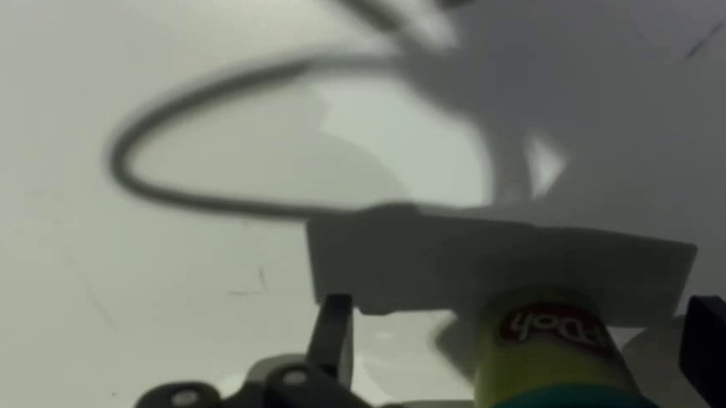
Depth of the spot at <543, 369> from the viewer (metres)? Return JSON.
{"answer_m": 0.137}
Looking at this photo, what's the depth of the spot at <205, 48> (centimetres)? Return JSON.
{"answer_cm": 15.4}
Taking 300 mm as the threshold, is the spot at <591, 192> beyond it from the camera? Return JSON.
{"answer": false}
